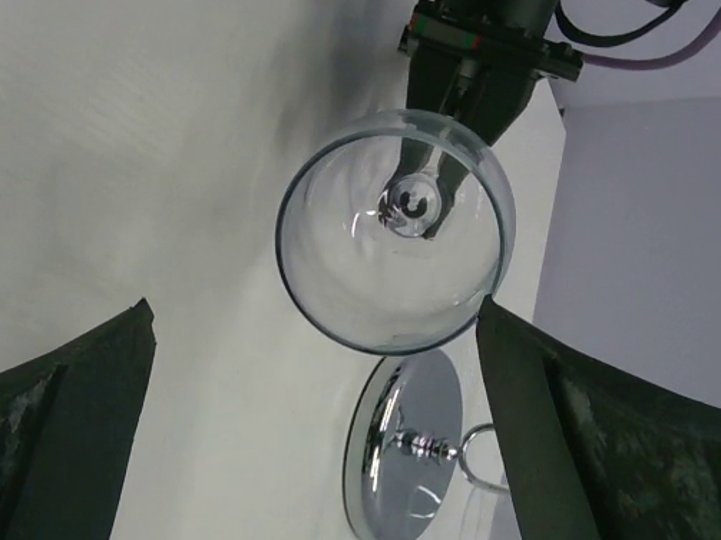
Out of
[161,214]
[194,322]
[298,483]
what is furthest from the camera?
[298,483]

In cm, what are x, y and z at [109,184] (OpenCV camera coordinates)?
(-9.5, -3.3, 20.7)

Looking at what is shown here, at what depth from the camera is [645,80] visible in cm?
70.6

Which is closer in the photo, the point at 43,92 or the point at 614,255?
the point at 43,92

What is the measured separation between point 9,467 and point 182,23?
7.80 inches

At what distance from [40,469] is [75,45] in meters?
0.16

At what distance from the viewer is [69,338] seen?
20.0 cm

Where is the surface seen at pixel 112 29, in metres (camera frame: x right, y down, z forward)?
(-0.093, -0.090, 0.201)

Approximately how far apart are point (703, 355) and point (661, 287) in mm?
87

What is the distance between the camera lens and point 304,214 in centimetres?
16.2

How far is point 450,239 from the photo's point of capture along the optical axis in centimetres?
17.6

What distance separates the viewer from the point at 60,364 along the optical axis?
103 mm

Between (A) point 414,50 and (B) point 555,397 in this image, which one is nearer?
(B) point 555,397

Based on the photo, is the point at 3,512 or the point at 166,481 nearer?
the point at 3,512

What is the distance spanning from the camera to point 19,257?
7.16 inches

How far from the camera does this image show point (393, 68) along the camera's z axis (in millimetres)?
376

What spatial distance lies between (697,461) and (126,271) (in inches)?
7.99

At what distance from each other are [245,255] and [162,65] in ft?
0.31

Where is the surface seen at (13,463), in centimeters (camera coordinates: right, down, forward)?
(-5.3, 3.0, 8.4)

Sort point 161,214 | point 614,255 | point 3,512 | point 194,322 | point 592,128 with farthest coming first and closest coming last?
1. point 592,128
2. point 614,255
3. point 194,322
4. point 161,214
5. point 3,512

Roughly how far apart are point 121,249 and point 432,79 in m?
0.15

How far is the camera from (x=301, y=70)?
0.971ft

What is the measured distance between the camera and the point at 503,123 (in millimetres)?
251
